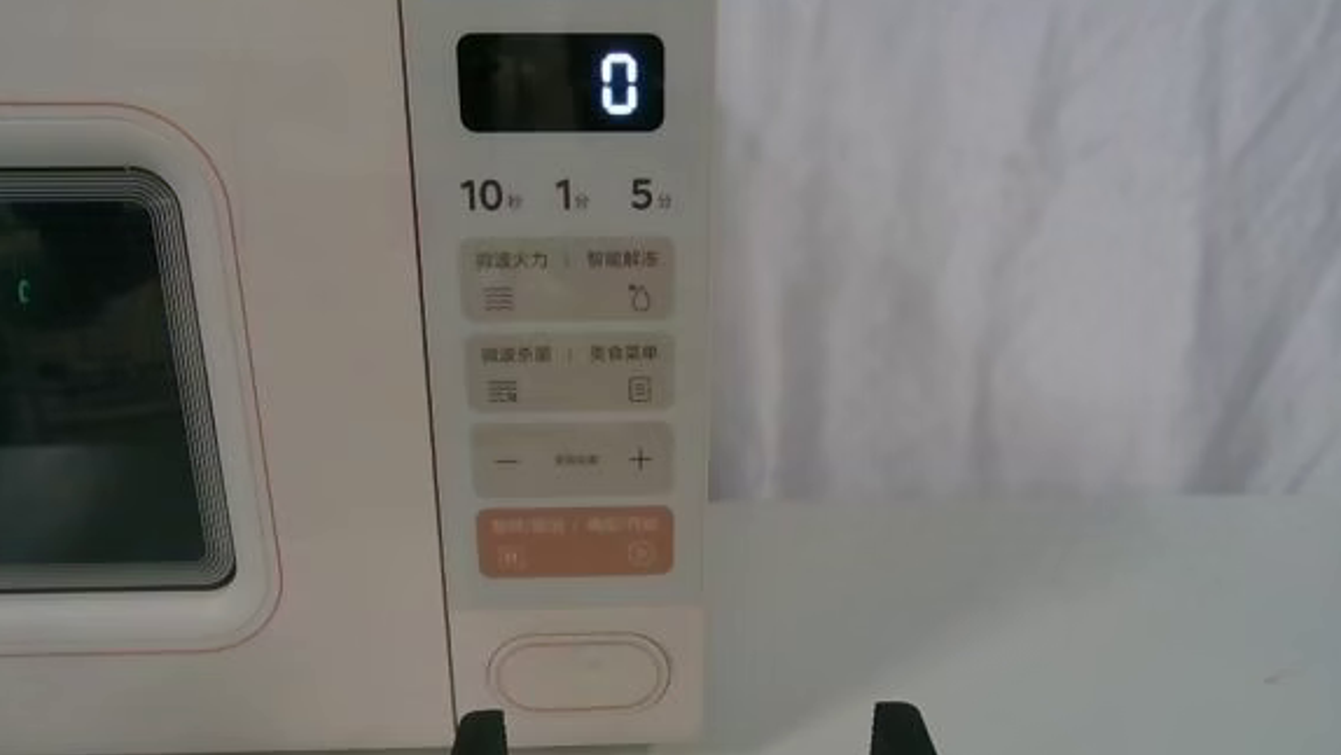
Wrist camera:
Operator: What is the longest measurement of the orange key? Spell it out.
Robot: six centimetres
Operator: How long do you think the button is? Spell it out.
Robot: six centimetres
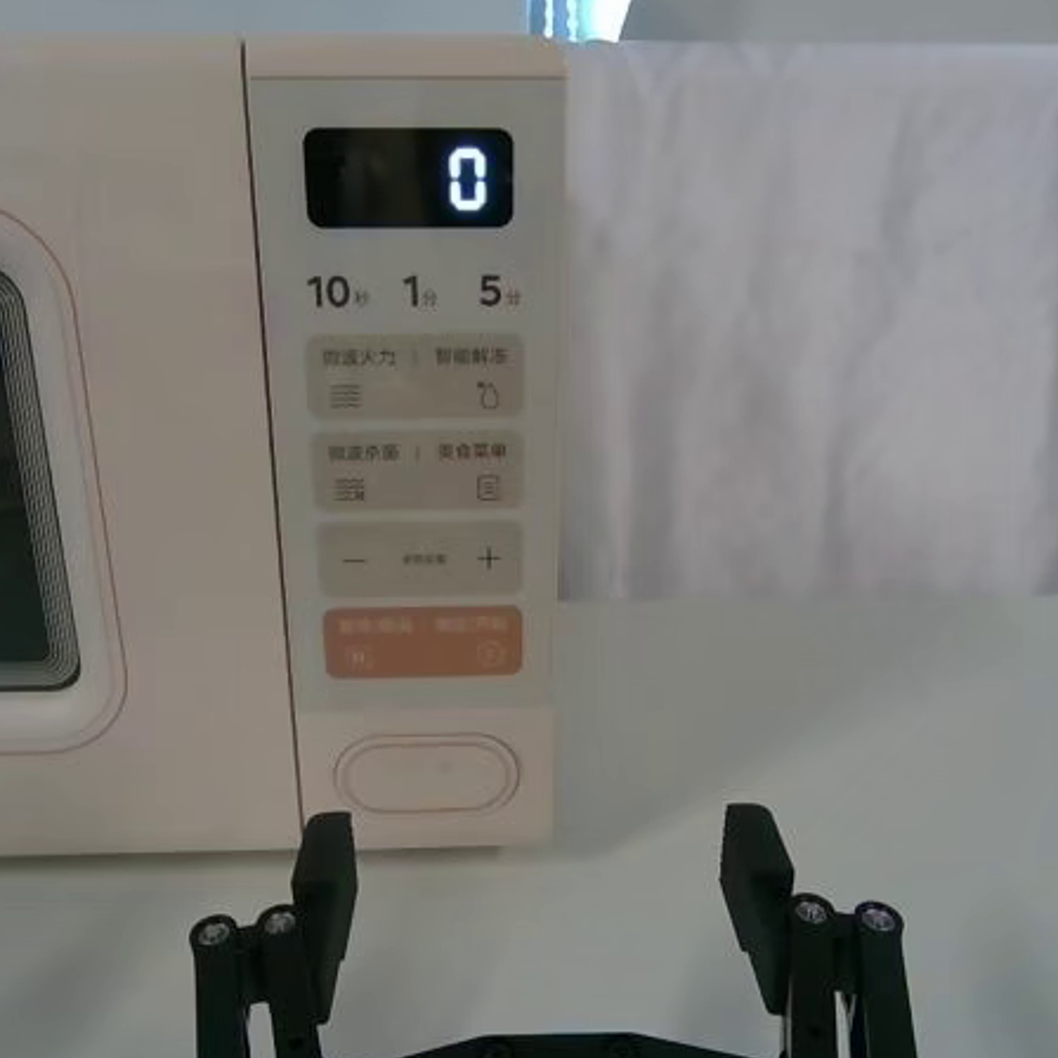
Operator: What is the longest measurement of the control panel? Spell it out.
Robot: twenty-three centimetres
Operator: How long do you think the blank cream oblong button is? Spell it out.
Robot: six centimetres
